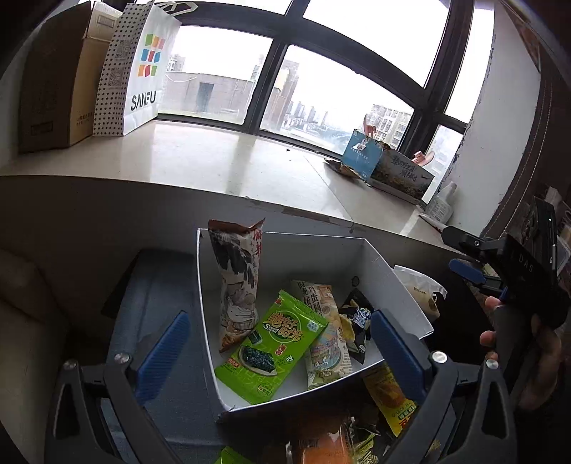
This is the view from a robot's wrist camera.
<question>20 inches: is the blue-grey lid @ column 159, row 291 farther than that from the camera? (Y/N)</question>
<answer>N</answer>
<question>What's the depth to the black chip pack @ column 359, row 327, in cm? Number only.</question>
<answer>30.0</answer>
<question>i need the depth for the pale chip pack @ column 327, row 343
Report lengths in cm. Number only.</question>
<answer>26.6</answer>
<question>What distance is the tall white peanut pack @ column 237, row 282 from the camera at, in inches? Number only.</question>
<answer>9.2</answer>
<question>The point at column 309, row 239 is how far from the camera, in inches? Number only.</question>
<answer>13.0</answer>
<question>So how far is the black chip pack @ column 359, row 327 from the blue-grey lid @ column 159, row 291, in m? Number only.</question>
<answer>0.308</answer>
